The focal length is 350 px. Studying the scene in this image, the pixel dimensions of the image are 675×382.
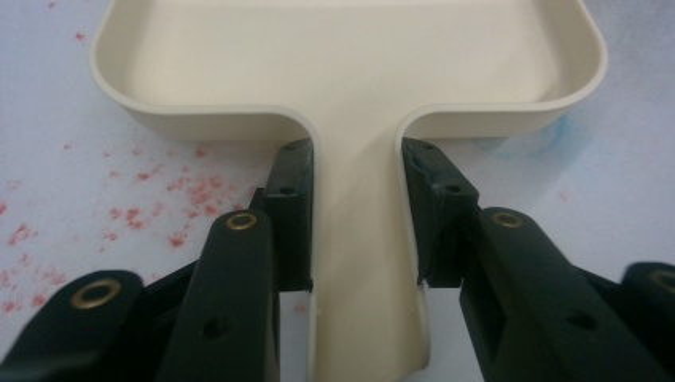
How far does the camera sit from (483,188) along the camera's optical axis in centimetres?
13.7

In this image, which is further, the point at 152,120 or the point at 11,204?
the point at 11,204

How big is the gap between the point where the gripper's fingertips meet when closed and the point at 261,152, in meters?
0.050

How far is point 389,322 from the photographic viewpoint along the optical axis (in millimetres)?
96

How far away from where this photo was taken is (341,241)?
105mm

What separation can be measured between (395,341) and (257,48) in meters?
0.114

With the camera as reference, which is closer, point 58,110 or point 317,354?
point 317,354

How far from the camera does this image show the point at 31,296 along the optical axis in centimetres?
12.9

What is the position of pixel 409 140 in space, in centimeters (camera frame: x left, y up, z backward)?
(-2.1, 1.5, -10.1)

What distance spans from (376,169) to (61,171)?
0.425 feet

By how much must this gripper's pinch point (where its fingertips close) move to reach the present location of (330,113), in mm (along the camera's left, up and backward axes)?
(7, 22, -13)

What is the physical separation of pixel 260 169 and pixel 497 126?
0.088 metres

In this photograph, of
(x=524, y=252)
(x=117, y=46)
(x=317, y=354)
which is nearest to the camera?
(x=524, y=252)

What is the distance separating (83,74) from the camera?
15.1cm

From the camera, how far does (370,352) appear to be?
93mm

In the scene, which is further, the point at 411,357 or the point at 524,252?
the point at 411,357

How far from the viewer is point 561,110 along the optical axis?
10.3 cm

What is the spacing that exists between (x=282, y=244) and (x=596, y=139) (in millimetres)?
139

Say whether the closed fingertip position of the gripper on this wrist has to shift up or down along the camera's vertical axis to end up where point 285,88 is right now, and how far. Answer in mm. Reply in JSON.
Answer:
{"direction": "up", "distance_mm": 33}

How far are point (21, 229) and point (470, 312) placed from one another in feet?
0.542

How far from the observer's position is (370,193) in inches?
4.30

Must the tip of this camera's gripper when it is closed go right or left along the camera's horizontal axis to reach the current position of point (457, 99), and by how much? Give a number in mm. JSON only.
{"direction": "right", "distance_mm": 38}

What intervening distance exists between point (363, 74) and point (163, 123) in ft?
0.232

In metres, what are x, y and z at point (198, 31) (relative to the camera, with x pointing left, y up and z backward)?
(0.056, 0.064, -0.137)

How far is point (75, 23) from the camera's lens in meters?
0.157

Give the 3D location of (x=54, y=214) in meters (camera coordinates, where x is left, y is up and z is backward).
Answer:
(0.113, -0.009, -0.137)

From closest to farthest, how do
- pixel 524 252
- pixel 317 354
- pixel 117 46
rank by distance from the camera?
pixel 524 252 < pixel 317 354 < pixel 117 46
